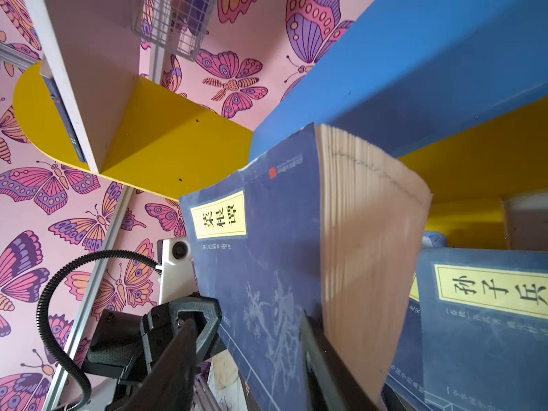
The spot at pixel [318, 111] sits 32 centimetres from the camera.
Measured from the camera, the farther of the spot at pixel [457, 326] and the spot at pixel [91, 334] is the spot at pixel [91, 334].
Depth comparison of the spot at pixel [510, 308] and the spot at pixel [297, 243]: the farther is the spot at pixel [510, 308].
The spot at pixel [457, 326] and the spot at pixel [510, 308] sit about 4 centimetres from each other.
In this photo, of the spot at pixel [474, 18] and the spot at pixel [0, 47], the more distant one is the spot at pixel [0, 47].
